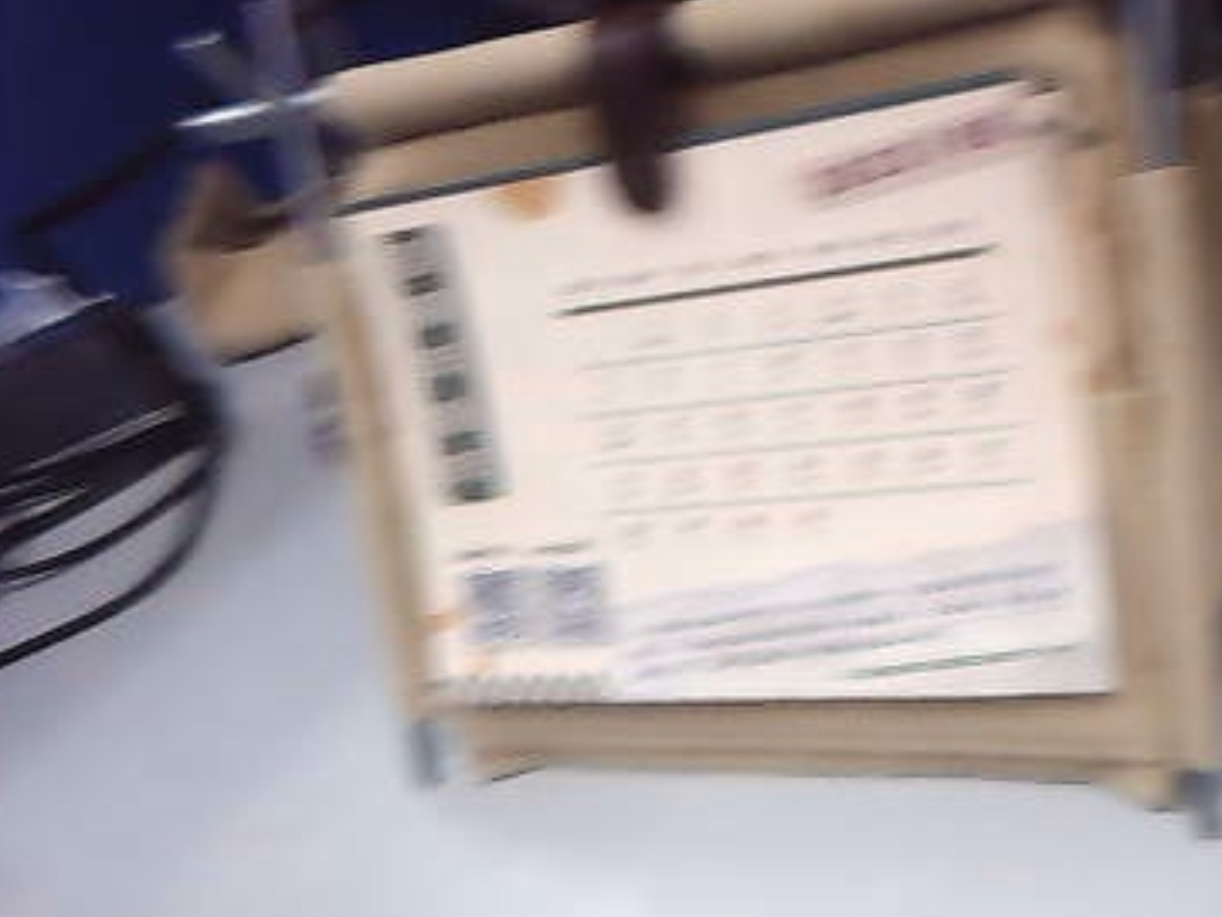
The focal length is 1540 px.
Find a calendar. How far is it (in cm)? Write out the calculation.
Position in the image: (745, 443)
Edge pixels: (700, 140), (757, 697)
Span in the image = sqrt((757 - 700)**2 + (697 - 140)**2) = 560 px
Actual span ~ 11.3 cm
Distance = focal length * actual span / span in the image = 1540 * 11.3 / 560 = 31.1 cm
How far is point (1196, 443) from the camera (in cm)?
28.0
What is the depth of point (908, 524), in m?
0.301
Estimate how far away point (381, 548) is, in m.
0.355
